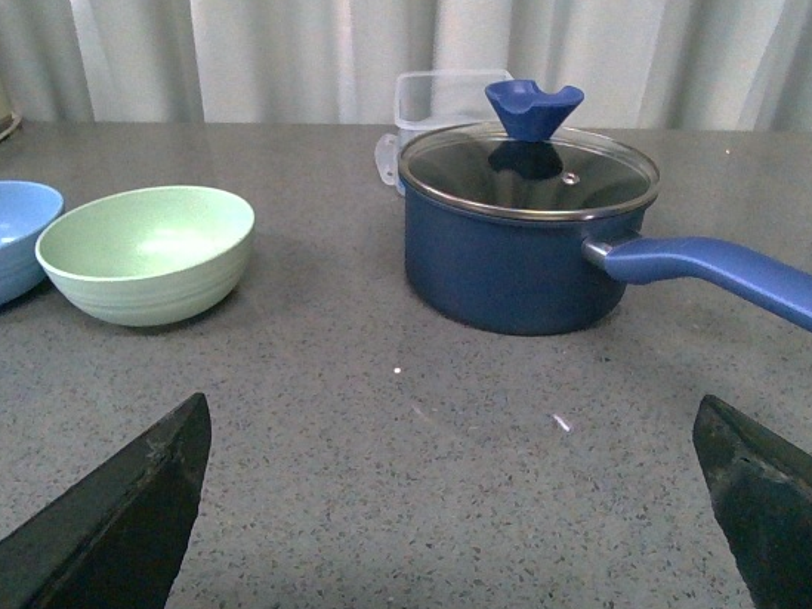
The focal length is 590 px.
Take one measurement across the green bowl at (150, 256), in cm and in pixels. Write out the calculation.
True size ≈ 12.6 cm
Opposite edges: (37, 256), (249, 256)
Size in pixels = 249 − 37 = 212 px
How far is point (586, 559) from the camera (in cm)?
24.4
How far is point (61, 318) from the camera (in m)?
0.393
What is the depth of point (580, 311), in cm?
36.9
